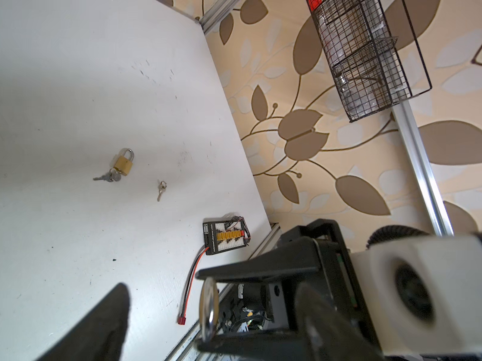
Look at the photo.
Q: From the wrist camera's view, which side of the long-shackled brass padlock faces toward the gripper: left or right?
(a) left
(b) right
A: (b)
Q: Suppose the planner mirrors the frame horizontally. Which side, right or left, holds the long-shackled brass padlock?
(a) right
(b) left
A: (a)
